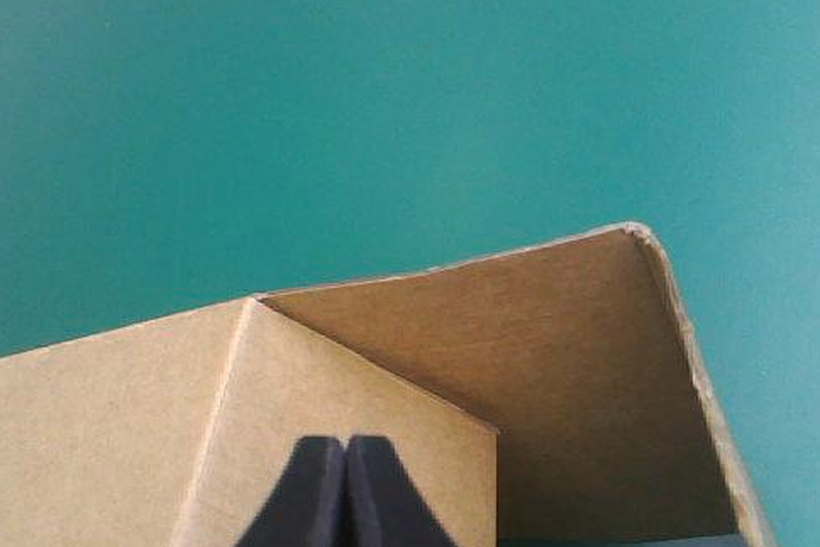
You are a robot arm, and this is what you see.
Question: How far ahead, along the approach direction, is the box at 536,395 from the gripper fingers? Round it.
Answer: 11 cm

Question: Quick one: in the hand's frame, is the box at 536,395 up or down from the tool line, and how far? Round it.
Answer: down by 4 cm

